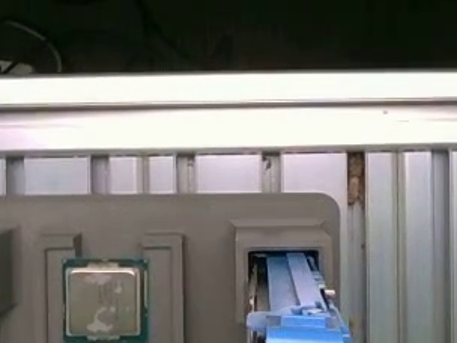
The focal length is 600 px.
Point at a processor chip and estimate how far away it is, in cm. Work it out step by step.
Pixel: (105, 291)
Edges: (65, 302), (146, 302)
Apparent size = 146 − 65 = 81 px
Real size ≈ 3.5 cm
Depth = focal length × real size ÷ apparent size = 600 × 3.5 ÷ 81 = 25.9 cm
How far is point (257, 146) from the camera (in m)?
0.279
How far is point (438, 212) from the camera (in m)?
0.283
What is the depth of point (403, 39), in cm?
112.9
